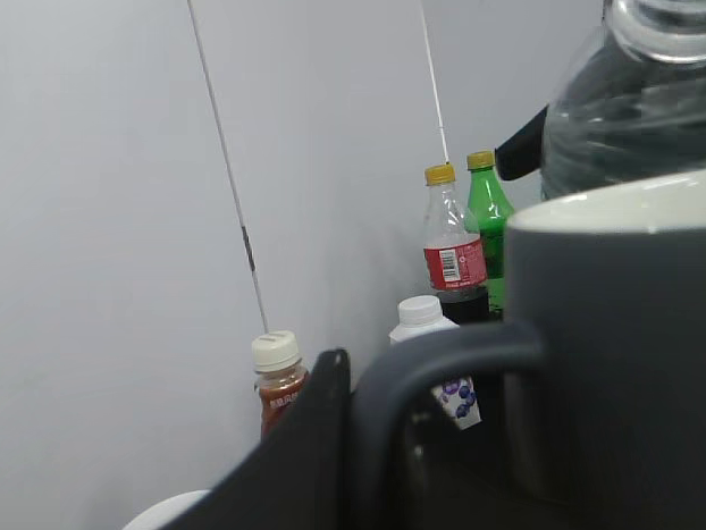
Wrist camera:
> So how far away from us is the spot at pixel x=17, y=317 in this picture? Report lengths in cm. No need to be exact. Just the number.
40
> Estimate the distance that separates the spot at pixel x=363, y=31 and the spot at pixel x=48, y=484. Report lengths in cm. No need to be exact. Just the number.
59
> distance camera the spot at pixel x=363, y=31
Report lengths in cm. No need to be exact. Just the number.
71
> For this image, determine the depth of the spot at pixel x=48, y=484. Report lengths in cm. No need to be exact. Just the number.
41
> Please verify whether the lens is less than 26 centimetres from the spot at pixel x=308, y=233. True or false?
false
